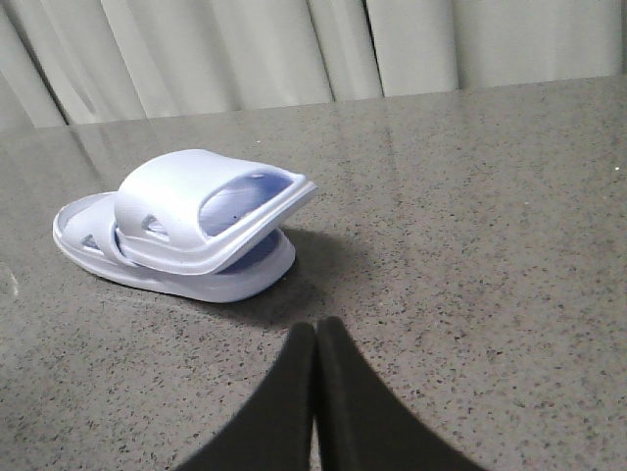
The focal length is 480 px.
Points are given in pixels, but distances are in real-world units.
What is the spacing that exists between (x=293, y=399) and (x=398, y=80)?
0.589m

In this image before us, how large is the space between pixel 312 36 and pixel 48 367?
1.625 feet

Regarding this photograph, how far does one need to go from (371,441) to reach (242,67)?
2.334 ft

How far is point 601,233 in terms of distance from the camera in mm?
305

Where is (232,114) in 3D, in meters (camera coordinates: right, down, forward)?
(-0.130, -0.170, 0.738)

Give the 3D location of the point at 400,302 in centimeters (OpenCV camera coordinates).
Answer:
(5.1, 4.7, 29.6)

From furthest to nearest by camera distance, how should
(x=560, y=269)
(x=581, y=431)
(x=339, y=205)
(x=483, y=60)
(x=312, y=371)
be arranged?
(x=483, y=60), (x=339, y=205), (x=560, y=269), (x=581, y=431), (x=312, y=371)

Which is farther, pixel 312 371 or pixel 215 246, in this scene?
pixel 215 246

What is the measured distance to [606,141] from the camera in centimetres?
39.8

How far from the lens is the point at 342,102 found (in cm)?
65.8

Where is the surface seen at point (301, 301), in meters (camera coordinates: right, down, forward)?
(-0.011, 0.051, 0.320)

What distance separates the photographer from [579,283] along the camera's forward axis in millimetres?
274

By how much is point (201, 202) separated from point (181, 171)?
45 millimetres

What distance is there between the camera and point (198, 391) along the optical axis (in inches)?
10.84

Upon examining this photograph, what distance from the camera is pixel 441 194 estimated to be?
0.392 meters

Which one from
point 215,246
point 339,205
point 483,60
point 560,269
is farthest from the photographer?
point 483,60

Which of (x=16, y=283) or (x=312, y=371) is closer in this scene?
(x=312, y=371)

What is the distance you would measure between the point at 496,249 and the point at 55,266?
38.4 cm

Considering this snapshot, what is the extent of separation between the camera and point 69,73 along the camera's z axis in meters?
0.902

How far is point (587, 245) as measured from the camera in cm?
29.8

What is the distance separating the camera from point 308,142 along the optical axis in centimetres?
56.2

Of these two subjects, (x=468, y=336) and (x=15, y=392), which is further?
(x=15, y=392)

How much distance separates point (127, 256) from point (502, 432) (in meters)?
0.268
